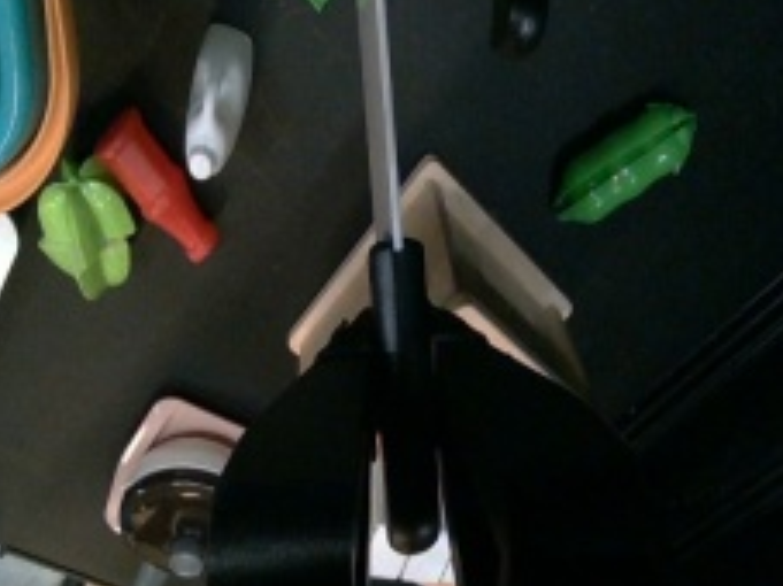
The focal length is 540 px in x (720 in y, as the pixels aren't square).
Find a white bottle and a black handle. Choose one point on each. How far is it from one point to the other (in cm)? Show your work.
White bottle: pixel (222, 70), depth ≈ 26.4 cm
Black handle: pixel (398, 277), depth ≈ 11.3 cm
Offset in the image plane ≈ 10.7 cm
Depth offset = 26.4 - 11.3 = 15.1 cm
Distance = √(offset in the image plane² + depth offset²) = √(10.7² + 15.1²) = 18.5 cm
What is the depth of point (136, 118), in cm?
29.8
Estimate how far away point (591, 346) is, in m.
0.427
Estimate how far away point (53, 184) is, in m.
0.295
